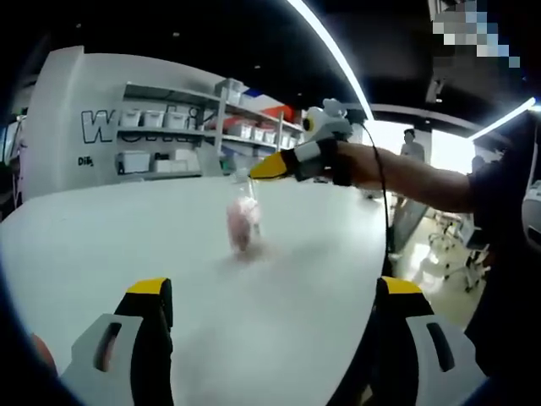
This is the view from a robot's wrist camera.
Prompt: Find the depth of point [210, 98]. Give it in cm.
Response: 213.2 cm

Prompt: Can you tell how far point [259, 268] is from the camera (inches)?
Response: 9.3 in

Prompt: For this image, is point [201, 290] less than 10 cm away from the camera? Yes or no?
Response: no

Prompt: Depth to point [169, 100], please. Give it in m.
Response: 1.972 m

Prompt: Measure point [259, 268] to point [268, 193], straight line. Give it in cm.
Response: 62.1 cm

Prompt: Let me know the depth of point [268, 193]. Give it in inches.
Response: 33.1 in

